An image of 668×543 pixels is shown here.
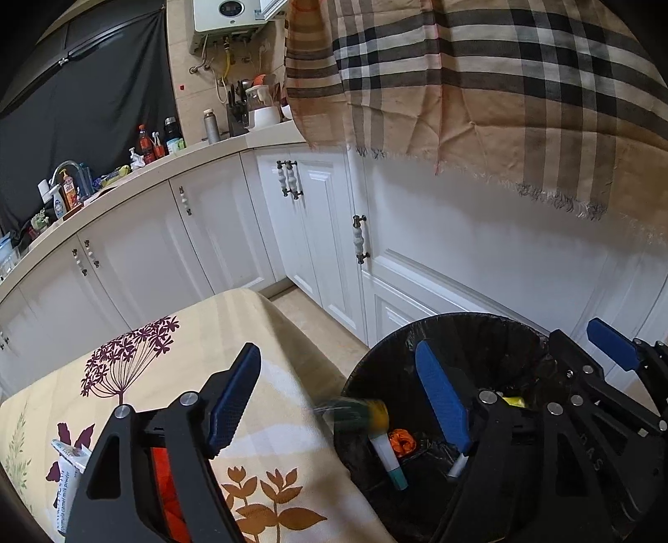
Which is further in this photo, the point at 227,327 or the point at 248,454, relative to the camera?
the point at 227,327

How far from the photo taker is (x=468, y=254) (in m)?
0.36

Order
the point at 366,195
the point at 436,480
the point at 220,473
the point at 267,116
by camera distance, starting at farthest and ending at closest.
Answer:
1. the point at 267,116
2. the point at 366,195
3. the point at 436,480
4. the point at 220,473

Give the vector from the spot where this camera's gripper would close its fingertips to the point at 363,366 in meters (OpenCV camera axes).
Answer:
(0.029, 0.059, 0.138)

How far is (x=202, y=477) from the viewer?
4.2cm

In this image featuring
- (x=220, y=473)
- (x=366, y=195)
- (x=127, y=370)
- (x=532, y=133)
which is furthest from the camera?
(x=366, y=195)

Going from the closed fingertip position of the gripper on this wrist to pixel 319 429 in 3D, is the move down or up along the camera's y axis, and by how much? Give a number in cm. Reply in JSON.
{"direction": "down", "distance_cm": 5.9}

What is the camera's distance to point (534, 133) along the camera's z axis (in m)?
0.16

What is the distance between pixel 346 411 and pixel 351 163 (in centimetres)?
44.9

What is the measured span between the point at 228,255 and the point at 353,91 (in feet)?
2.86

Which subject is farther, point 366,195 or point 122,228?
point 122,228

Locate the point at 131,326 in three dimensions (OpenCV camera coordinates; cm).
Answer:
(-88.5, 19.4, 82.7)

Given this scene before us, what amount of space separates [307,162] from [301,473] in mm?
654

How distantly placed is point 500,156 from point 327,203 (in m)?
0.47

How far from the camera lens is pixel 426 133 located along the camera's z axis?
0.831 feet

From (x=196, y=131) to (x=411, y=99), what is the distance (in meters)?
1.36

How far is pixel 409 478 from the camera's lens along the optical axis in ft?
0.79

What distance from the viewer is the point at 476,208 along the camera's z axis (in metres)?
0.31

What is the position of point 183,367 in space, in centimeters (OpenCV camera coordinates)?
(-14.0, 7.9, 19.3)

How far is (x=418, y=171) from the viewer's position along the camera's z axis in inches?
14.51

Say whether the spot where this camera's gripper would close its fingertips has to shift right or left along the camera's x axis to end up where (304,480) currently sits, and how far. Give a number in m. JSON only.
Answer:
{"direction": "left", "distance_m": 0.019}

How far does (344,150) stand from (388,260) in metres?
0.25

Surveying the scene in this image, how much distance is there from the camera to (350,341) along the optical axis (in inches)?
36.88

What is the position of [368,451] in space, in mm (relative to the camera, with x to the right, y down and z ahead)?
(38, 204, 256)

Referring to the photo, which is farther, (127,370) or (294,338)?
(294,338)

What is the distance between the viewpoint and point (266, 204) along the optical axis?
101.1 centimetres

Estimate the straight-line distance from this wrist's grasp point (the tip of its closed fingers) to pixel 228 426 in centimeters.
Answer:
7.1
